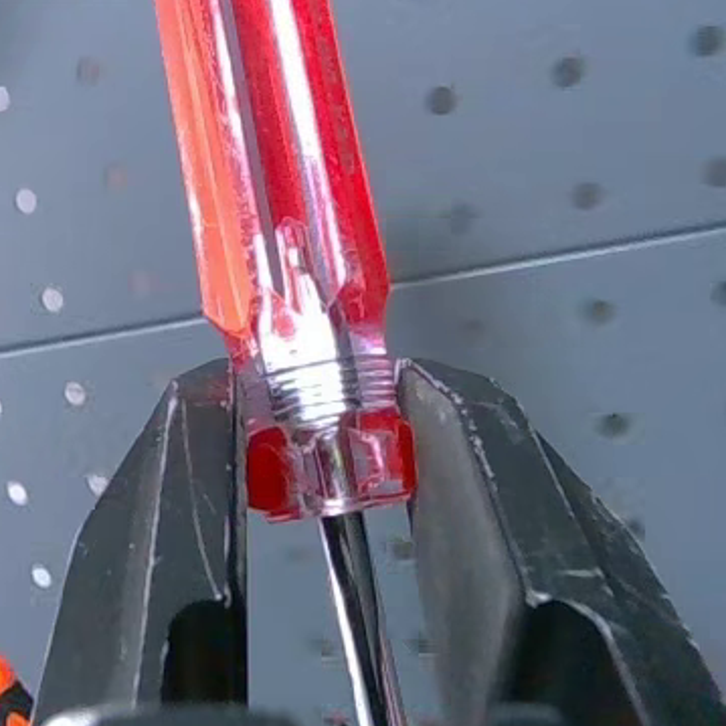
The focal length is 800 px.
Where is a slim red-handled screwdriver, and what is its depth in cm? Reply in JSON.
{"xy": [278, 185], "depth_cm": 10.0}
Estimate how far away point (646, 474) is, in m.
0.162
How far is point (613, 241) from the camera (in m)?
0.154
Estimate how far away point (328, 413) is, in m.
0.094
